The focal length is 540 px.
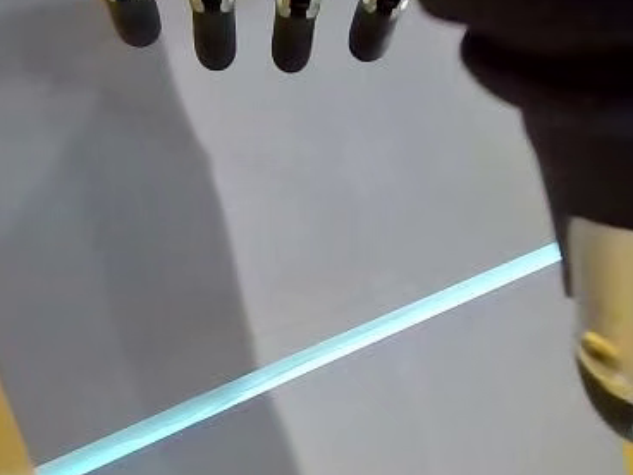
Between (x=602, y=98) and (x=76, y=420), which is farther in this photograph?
(x=76, y=420)

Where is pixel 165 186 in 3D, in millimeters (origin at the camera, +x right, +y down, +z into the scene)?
(-190, -64, 656)

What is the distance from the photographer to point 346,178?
2.415ft

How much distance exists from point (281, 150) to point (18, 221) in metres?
0.334

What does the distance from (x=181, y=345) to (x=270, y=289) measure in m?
0.138

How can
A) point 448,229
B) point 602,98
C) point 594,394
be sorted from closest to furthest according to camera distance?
1. point 602,98
2. point 594,394
3. point 448,229

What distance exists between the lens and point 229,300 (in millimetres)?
705

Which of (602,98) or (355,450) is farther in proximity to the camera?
(355,450)

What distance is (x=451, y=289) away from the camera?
80.7cm

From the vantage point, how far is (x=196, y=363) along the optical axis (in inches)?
27.42

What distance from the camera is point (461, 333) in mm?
811

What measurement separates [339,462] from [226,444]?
0.164m

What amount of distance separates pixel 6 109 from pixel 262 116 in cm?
30.6

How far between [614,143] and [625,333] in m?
0.046

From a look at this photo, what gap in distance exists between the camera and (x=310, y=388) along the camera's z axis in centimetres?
73.7

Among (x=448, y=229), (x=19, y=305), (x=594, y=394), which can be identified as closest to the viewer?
(x=594, y=394)

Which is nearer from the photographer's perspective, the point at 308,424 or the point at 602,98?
the point at 602,98

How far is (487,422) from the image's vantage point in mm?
846

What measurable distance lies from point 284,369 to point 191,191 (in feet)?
0.874

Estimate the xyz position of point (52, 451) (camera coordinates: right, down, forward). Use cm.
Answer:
(-31.7, 25.7, 62.6)

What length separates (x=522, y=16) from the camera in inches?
2.78

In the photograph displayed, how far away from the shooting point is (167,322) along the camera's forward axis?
678 millimetres

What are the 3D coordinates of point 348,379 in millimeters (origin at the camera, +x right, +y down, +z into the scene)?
(41, 193, 756)
